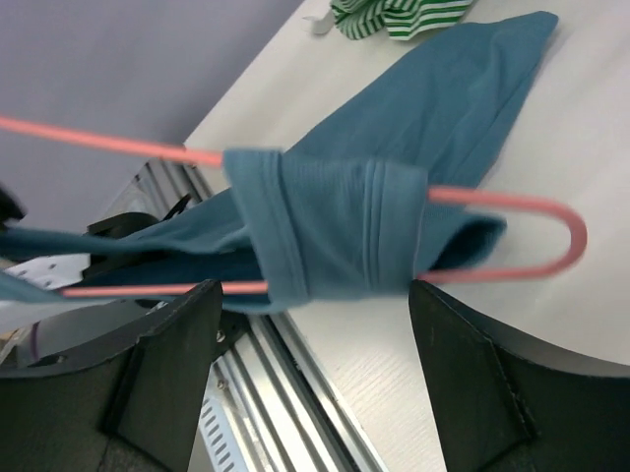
Measure how far the cloth located at (359, 19) is from the gripper's fingertips.
a: 0.112 meters
b: 0.219 meters
c: 0.429 meters
-> c
